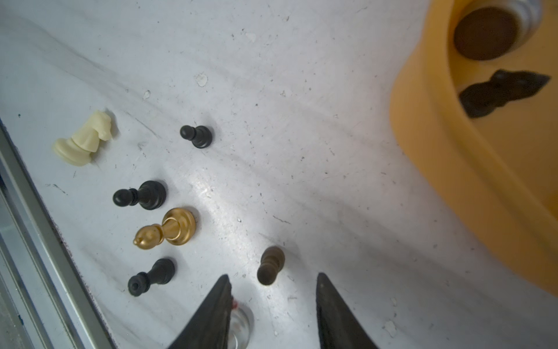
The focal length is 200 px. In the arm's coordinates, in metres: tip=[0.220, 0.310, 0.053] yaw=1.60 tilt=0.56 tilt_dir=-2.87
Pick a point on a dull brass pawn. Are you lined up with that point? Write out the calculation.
Dull brass pawn: pixel (269, 266)
Going straight down, the gripper lands at: (277, 270)
Gap right in the picture ~ -0.004 m
Gap up in the picture ~ 0.002 m
Picture right, in the arm's axes = (cos(yaw), sin(yaw)) = (cos(1.60), sin(1.60)) = (-0.029, 1.000)
Picture up, in the arm's axes = (-sin(yaw), cos(yaw)) = (-1.000, -0.029)
Move = gap right * picture right + gap up * picture up = -0.004 * (-0.029, 1.000) + 0.002 * (-1.000, -0.029) = (-0.002, -0.004) m
New position = tip + move = (0.220, 0.310) + (-0.002, -0.004) = (0.218, 0.306) m
Length of the move = sqrt((-0.002)**2 + (-0.004)**2) = 0.004 m
Lined up (within 0.02 m)? 0.004 < 0.02, so yes
